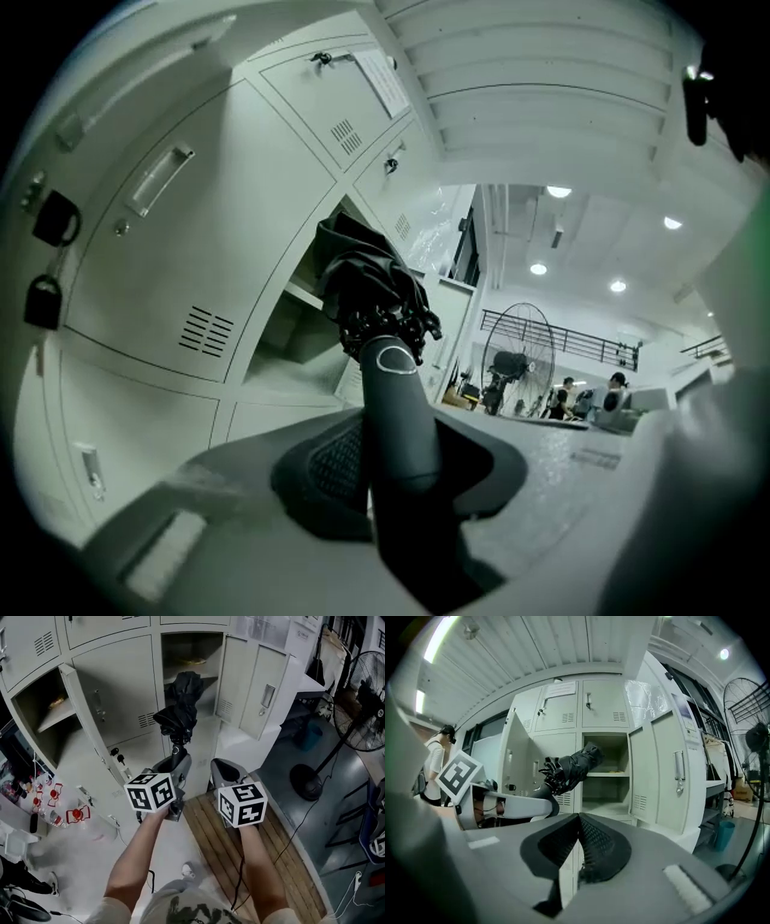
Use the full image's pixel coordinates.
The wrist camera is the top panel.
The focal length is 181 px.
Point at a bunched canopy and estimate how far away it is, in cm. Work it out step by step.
Position in the image: (375, 295)
Edge pixels: (326, 315), (411, 273)
Apparent size = √((411 - 326)² + (315 - 273)²) = 95 px
Physical size ≈ 6.5 cm
Depth = focal length × physical size / apparent size = 181 × 6.5 / 95 = 12.4 cm
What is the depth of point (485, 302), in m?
5.031
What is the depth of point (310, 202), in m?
0.287
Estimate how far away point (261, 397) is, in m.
0.282
